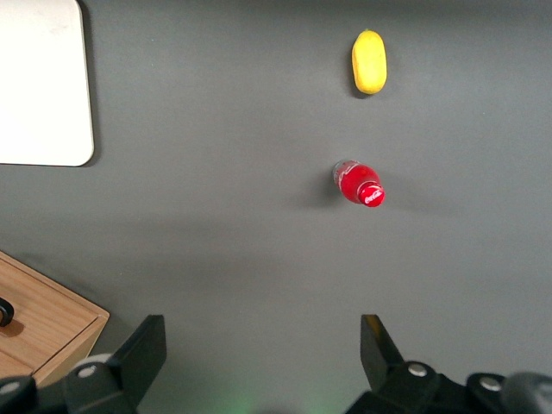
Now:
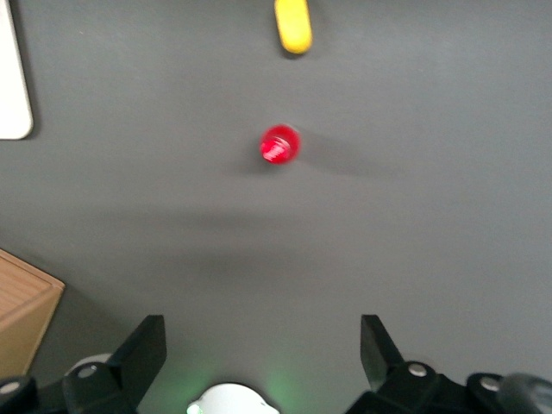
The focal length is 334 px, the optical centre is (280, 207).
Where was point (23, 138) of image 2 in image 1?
[83, 165]
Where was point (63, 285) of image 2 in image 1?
[108, 314]
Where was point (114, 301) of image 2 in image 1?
hidden
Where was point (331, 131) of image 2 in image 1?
[394, 168]
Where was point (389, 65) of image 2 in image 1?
[454, 107]
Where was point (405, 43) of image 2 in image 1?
[470, 87]
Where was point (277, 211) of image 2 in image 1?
[336, 244]
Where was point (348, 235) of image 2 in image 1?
[405, 269]
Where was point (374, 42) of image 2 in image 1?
[441, 85]
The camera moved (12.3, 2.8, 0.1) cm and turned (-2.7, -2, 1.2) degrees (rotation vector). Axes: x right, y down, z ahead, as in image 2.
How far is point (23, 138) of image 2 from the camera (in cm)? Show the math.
Match in image 1: (83, 165)
Lens distortion: small
With the camera's turn undone = (83, 165) rotated by (2.7, 2, -1.2) degrees = (96, 154)
Parallax in x = 96 - 23 = 73 px
Pixels from centre = 96 - 280 = -184 px
Depth = (focal length × move right - pixels from centre × move ahead) / parallax = (334 × 12.3 - (-184) × 0.1) / 73 = (4108.2 - (-18.4)) / 73 = 4126.6 / 73 = 56.5 cm
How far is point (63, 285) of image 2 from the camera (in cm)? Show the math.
Match in image 1: (108, 314)
Lens distortion: small
With the camera's turn undone = (108, 314) rotated by (2.7, 2, -1.2) degrees = (127, 299)
Parallax in x = 127 - 63 = 64 px
Pixels from centre = 127 - 280 = -153 px
Depth = (focal length × move right - pixels from centre × move ahead) / parallax = (334 × 12.3 - (-153) × 0.1) / 64 = (4108.2 - (-15.3)) / 64 = 4123.5 / 64 = 64.4 cm
